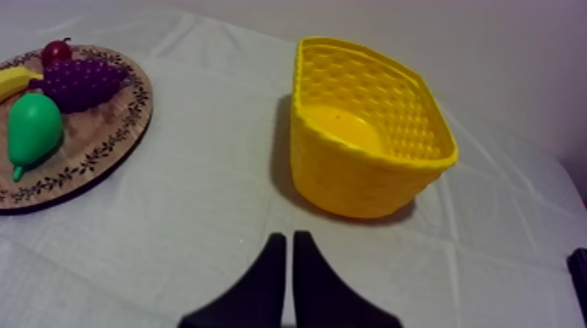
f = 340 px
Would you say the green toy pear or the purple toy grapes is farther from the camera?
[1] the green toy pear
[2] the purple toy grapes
2
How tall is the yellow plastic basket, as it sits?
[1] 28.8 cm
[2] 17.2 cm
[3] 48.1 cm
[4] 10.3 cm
4
